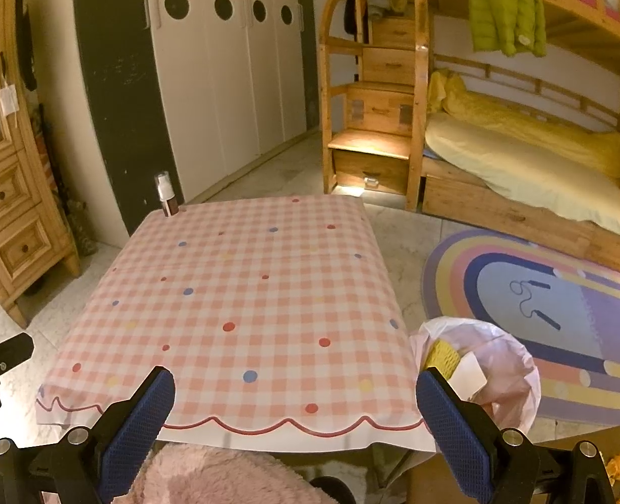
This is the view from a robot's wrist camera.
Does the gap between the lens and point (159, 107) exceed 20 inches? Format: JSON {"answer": true}
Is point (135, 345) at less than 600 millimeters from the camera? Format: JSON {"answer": true}
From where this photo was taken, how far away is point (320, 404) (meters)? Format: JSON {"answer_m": 0.267}
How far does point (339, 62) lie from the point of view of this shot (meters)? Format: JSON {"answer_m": 2.451}
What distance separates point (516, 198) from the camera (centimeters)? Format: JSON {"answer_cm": 116.9}
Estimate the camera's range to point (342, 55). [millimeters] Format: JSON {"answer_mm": 2414}
